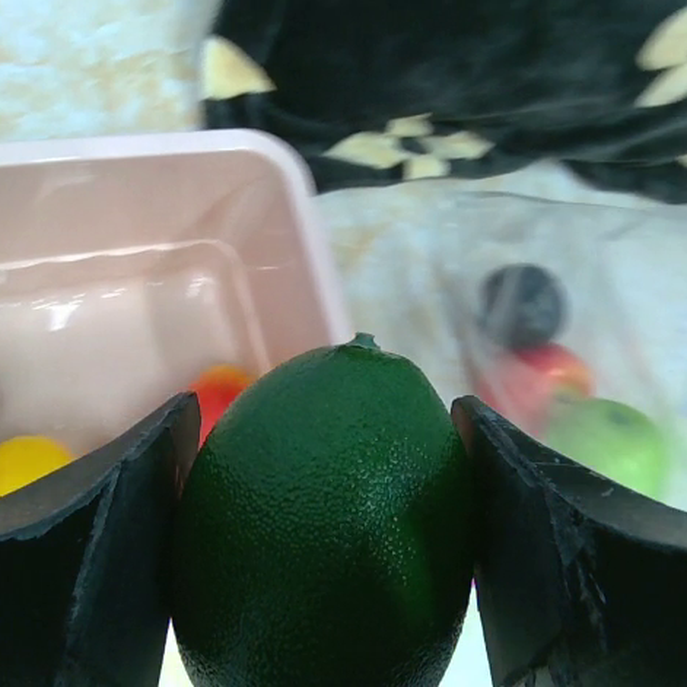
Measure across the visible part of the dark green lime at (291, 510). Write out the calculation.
Real span ≈ 5.7 cm
Edges: (178, 510), (473, 510)
Span in pixels = 473 - 178 = 295 px
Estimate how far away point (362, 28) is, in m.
0.38
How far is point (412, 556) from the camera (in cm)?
9.3
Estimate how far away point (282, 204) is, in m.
0.29
